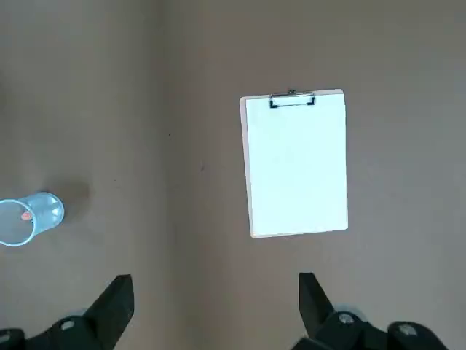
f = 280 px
Question: how long the clipboard in real life
I need it in inches. A rough figure will do.
Answer: about 12 in

Question: Give me the depth of the blue cup. I need it in inches. A rough figure will do.
Answer: about 21 in

Question: Tell me the width of the clipboard in the real world. I need it in inches. A rough figure will do.
Answer: about 9 in

Question: What depth would a depth sensor at the camera report for the clipboard? I need it in inches. A rough figure will do.
Answer: about 24 in

